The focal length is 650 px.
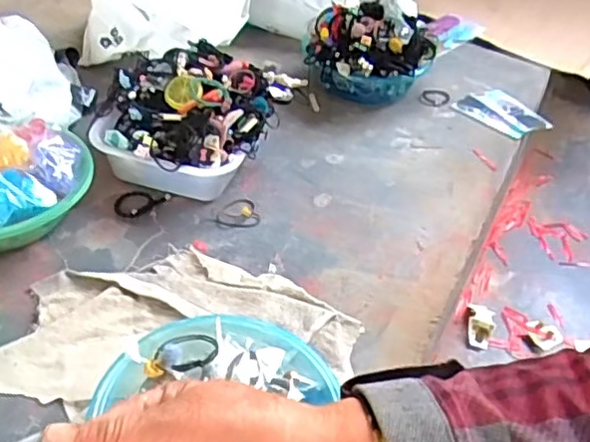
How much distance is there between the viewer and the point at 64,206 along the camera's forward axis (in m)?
0.79

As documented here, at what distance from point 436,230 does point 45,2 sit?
103.9cm

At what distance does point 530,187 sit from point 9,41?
1.00m

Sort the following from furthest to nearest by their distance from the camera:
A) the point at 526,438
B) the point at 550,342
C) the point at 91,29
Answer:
1. the point at 91,29
2. the point at 550,342
3. the point at 526,438

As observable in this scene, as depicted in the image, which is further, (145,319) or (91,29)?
(91,29)

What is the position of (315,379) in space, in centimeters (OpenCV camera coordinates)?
(2.0, 15.4, 62.8)

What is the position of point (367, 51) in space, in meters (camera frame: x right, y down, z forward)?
(0.118, -0.278, 1.054)

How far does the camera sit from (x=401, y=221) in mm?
903

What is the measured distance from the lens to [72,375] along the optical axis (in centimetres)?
66.8

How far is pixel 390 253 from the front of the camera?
2.801 ft

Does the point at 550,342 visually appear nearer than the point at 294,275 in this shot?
No

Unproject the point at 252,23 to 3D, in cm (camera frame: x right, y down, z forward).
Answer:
(-8.7, -40.8, 132.9)

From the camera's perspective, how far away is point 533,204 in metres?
1.28

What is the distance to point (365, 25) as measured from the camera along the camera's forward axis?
105.6cm

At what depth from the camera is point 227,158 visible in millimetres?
856

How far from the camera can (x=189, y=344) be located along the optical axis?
24.13 inches

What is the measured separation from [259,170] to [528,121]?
50.7 cm

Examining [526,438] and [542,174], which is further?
[542,174]

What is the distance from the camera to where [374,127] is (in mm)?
1089

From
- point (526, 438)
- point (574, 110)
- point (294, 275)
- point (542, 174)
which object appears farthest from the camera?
point (574, 110)

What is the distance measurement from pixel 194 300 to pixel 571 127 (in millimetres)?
1092

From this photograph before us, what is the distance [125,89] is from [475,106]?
2.038 ft

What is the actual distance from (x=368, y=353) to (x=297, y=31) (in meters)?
0.79
